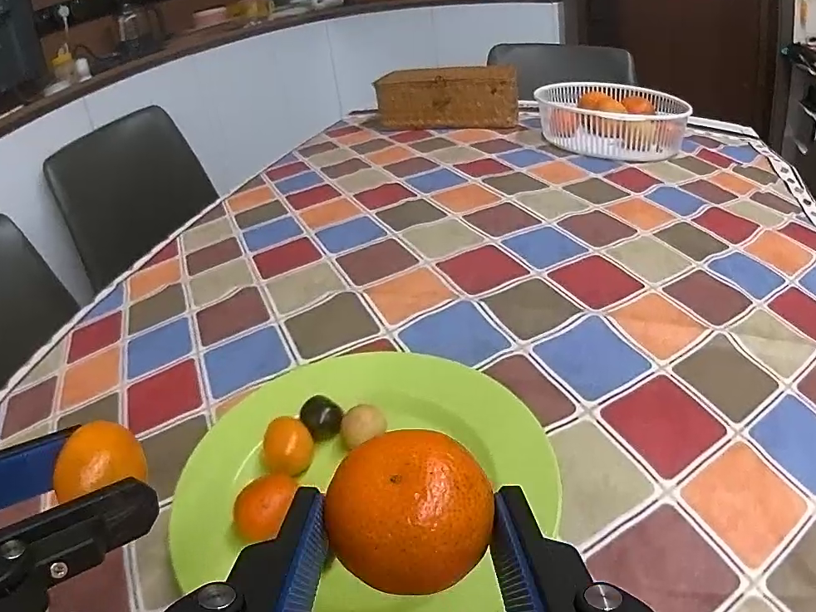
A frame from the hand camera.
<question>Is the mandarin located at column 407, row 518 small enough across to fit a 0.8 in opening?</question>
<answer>No.</answer>
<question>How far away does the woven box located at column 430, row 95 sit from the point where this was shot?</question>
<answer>About 32.3 in.</answer>
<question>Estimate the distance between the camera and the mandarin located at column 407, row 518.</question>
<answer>About 4.2 in.</answer>
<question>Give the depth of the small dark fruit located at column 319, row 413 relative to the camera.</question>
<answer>About 12.2 in.</answer>
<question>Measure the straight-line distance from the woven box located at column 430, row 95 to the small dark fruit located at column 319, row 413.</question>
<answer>About 28.6 in.</answer>
